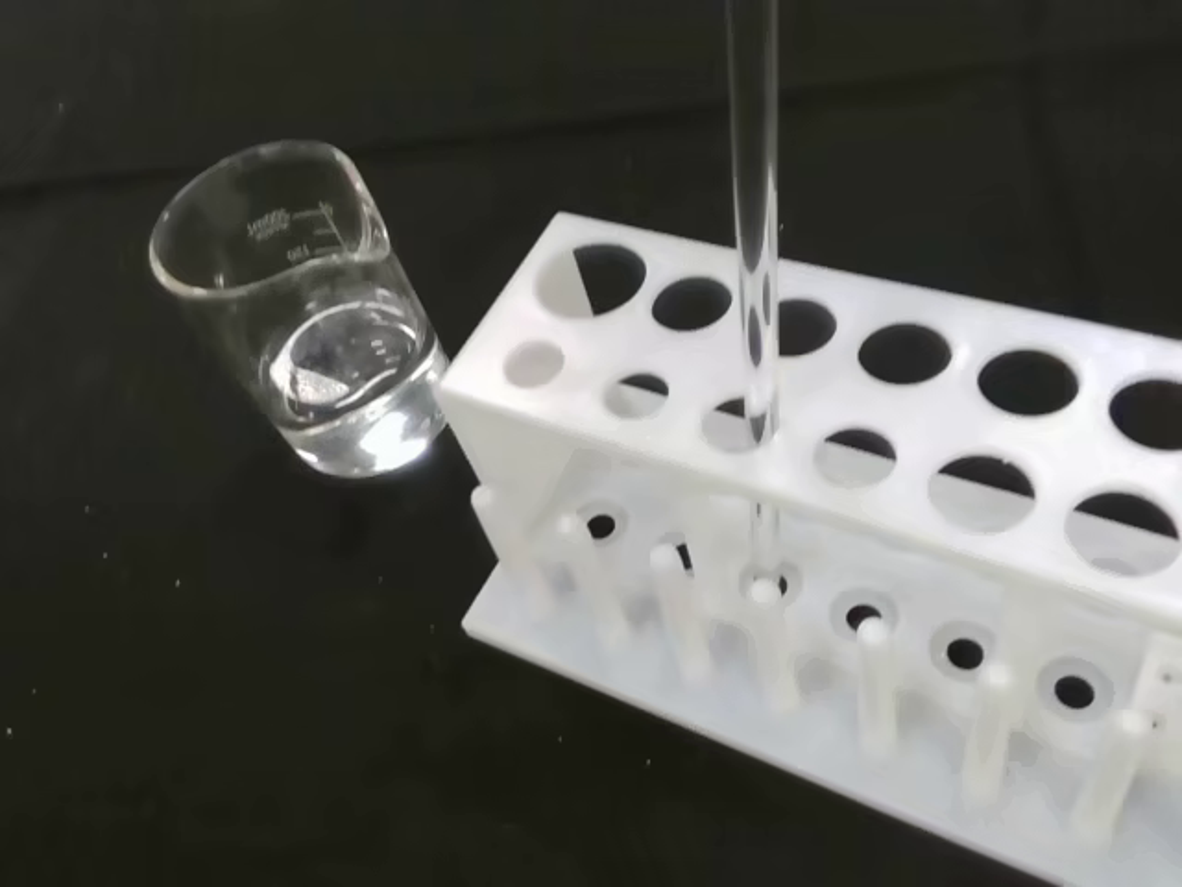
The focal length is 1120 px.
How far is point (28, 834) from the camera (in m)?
0.346
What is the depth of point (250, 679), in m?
0.361
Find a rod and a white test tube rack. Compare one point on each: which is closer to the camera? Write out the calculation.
Rod: pixel (752, 32), depth ~ 17.8 cm
White test tube rack: pixel (957, 655), depth ~ 31.3 cm
Compare the depths: 17.8 < 31.3
Closer to the camera: rod
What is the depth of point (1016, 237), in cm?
40.2
